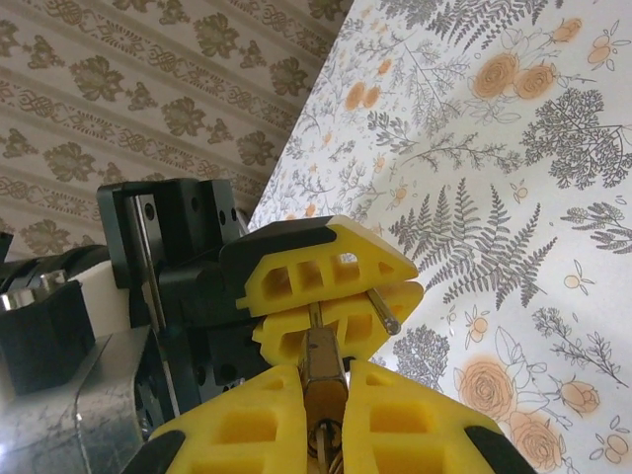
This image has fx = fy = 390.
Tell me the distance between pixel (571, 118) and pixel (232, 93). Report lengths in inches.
21.4 in
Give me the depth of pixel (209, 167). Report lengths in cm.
70.7 cm
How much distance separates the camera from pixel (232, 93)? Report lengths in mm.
666 mm
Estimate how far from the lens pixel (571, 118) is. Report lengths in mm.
262 mm
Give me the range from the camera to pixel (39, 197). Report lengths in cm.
62.0 cm
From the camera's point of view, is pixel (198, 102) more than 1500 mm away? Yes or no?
No
